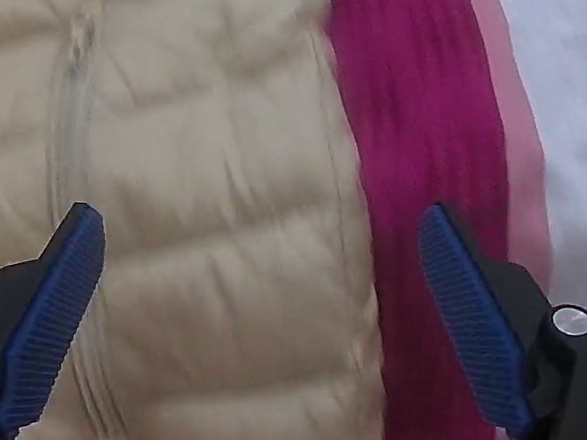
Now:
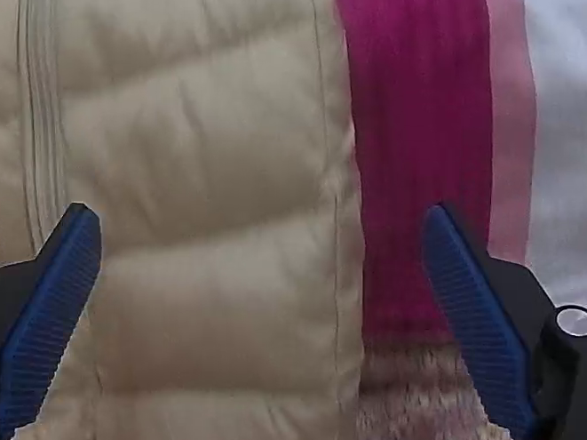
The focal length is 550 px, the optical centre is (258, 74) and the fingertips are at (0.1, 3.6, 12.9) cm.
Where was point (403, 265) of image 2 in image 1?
[420, 399]
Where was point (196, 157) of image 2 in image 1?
[229, 330]
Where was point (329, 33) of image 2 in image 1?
[352, 213]
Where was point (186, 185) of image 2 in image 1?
[220, 351]
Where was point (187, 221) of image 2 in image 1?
[222, 379]
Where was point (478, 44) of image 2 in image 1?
[497, 206]
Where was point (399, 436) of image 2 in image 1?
out of view
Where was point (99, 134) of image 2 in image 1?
[136, 301]
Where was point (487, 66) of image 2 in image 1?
[505, 226]
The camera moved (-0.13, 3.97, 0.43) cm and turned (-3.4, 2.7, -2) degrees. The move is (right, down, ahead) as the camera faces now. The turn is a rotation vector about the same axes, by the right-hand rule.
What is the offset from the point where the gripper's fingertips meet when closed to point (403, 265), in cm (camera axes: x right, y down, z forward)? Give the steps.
Match in image 1: (420, 399)
Lens distortion: too large to triangulate
Estimated depth ≈ 14.6 cm
Right of the camera ≈ 4.1 cm
Down from the camera ≈ 5.4 cm
From the fingertips = (right, down, depth) − fingertips = (4.1, 5.4, 14.6) − (0.1, 3.6, 12.9) = (4.0, 1.8, 1.7) cm
Between the fingers? no
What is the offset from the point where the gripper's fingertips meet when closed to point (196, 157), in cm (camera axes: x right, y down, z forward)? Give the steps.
Match in image 1: (229, 330)
Lens distortion: too large to triangulate
Estimated depth ≈ 13.8 cm
Right of the camera = (x − centre x) × depth / focal length = (196 − 258) × 13.8 / 550 = -1.6 cm
Down from the camera = (y − centre y) × depth / focal length = (157 − 74) × 13.8 / 550 = 2.1 cm
From the fingertips = (right, down, depth) − fingertips = (-1.6, 2.1, 13.8) − (0.1, 3.6, 12.9) = (-1.7, -1.5, 0.9) cm
Between the fingers? maybe
